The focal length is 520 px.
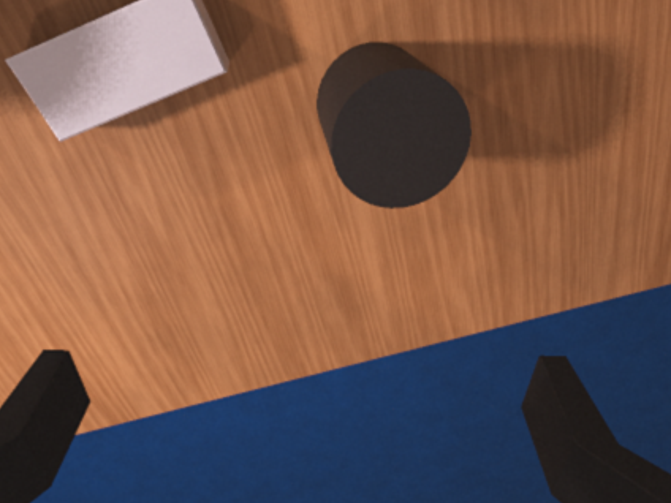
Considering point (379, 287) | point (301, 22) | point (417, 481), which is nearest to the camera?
point (301, 22)

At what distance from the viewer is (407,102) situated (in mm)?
189

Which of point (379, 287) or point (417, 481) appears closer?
point (379, 287)

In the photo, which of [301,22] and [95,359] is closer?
[301,22]

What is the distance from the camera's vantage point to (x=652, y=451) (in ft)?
5.649

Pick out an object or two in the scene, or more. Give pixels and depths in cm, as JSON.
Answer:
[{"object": "block", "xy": [122, 60], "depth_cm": 20.5}, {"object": "cylinder", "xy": [391, 125], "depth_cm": 19.2}]

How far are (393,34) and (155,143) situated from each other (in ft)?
0.387

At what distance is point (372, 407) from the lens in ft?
4.807

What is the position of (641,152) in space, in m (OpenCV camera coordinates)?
(0.159, -0.051, 0.277)

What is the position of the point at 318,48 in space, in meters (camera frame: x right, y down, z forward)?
(-0.007, -0.089, 0.233)

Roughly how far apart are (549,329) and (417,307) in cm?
121.9

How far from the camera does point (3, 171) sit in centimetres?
24.2

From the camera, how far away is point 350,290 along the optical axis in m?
0.298

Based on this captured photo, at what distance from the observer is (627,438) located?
167.2cm

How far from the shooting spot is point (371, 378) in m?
1.410

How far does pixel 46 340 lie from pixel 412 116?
9.31 inches

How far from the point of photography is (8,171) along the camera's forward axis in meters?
0.242

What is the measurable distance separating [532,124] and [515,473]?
1709 millimetres
